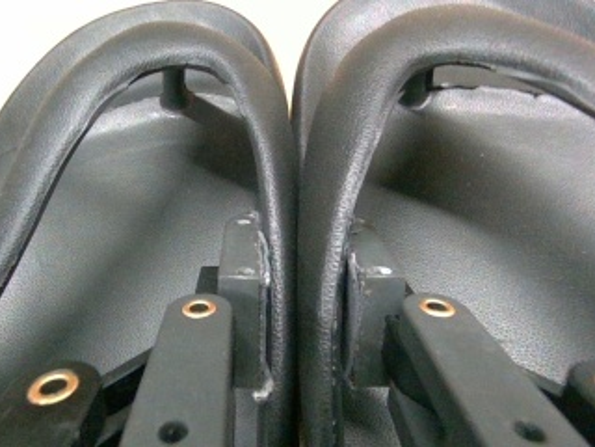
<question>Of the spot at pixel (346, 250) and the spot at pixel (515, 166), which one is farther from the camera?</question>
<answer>spot at pixel (515, 166)</answer>
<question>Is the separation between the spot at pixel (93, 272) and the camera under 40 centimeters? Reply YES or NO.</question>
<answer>YES</answer>
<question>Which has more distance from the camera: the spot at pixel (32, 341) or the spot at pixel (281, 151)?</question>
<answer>spot at pixel (32, 341)</answer>
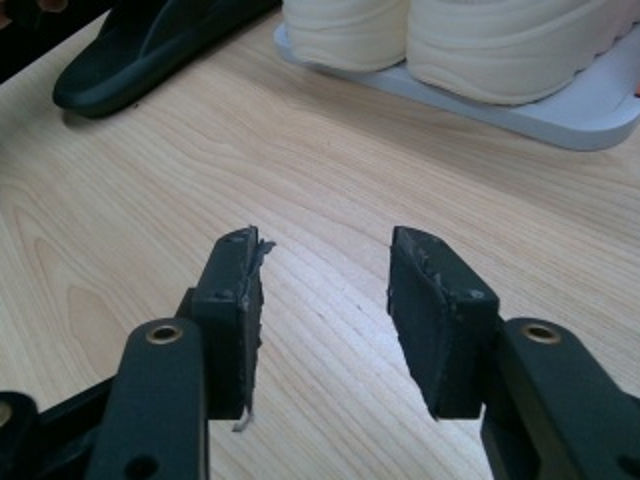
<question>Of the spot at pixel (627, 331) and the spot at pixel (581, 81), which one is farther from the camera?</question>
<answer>spot at pixel (581, 81)</answer>
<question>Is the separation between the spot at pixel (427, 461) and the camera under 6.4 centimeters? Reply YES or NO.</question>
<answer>NO</answer>
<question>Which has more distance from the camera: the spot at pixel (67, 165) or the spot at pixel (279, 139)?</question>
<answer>spot at pixel (67, 165)</answer>
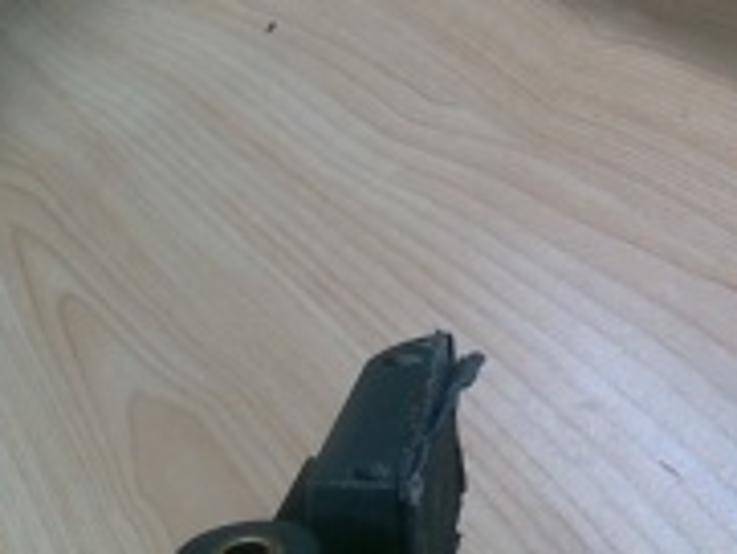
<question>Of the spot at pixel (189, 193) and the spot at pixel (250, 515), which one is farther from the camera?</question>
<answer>spot at pixel (189, 193)</answer>
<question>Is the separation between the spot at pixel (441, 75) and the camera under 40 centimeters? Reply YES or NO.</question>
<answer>YES</answer>
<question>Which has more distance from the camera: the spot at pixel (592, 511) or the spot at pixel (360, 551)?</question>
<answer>spot at pixel (592, 511)</answer>
